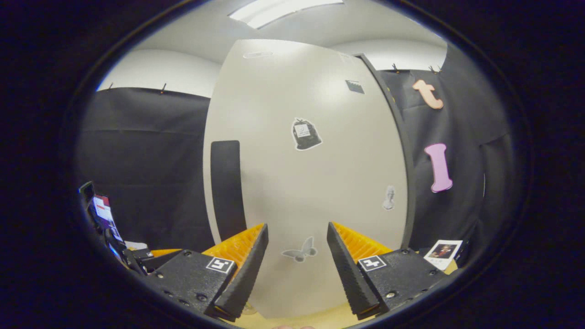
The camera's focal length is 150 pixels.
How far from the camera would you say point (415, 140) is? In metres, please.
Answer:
Around 0.569 metres.
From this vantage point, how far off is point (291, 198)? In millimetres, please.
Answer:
It's roughly 178 millimetres from the lens.
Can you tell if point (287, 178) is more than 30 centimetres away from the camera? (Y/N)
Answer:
N
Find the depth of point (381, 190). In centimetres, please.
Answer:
Around 21.7 centimetres.
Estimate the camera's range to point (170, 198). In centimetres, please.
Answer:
The camera is 57.8 centimetres from point (170, 198).
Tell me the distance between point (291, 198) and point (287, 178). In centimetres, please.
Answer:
I'd say 3.0 centimetres.
